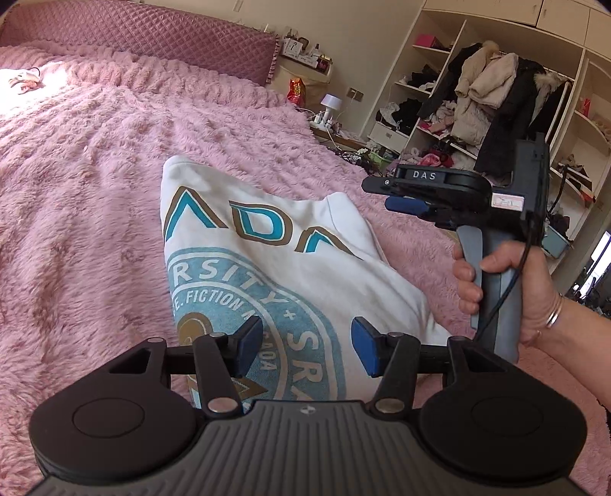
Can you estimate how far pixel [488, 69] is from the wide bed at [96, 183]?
226.9 centimetres
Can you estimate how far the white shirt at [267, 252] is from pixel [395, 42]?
268.5 centimetres
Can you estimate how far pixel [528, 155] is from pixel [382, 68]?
254.1 centimetres
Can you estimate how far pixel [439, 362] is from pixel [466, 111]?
216.0 centimetres
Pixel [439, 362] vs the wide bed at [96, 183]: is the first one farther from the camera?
no
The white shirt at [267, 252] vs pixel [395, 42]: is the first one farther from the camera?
no
